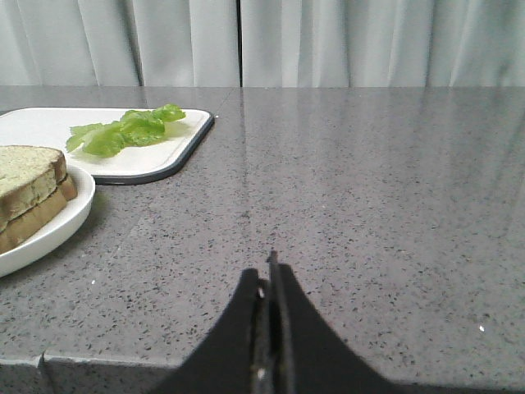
Project the fingertip-to-board @ x=163, y=156 vector onto the approach axis: how long is it in inches? Answer: 12.4 inches
Is the gripper to the left of the board @ x=163, y=156 in the image? Return a boolean. Answer: false
